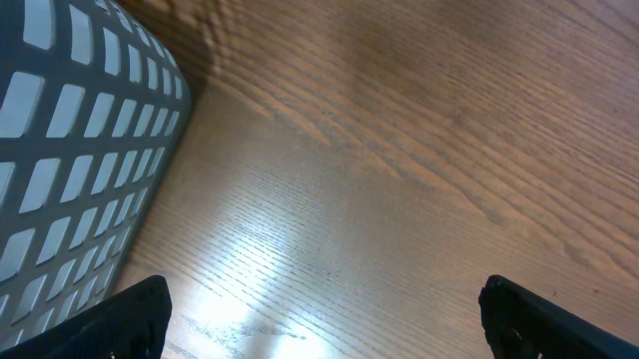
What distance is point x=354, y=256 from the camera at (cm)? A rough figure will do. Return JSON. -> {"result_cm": 31}
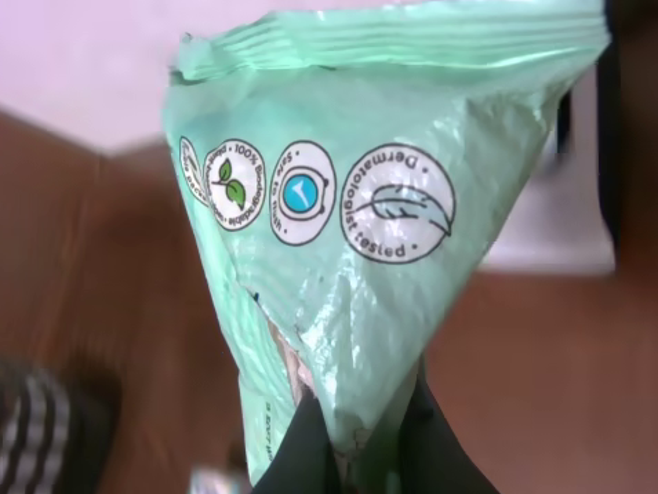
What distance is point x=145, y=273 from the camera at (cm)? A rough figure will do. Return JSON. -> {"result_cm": 56}
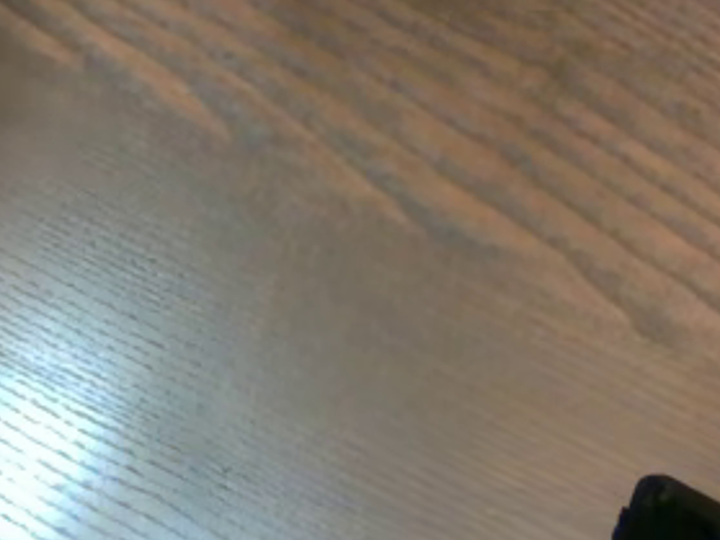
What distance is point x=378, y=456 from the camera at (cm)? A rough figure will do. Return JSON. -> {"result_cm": 32}
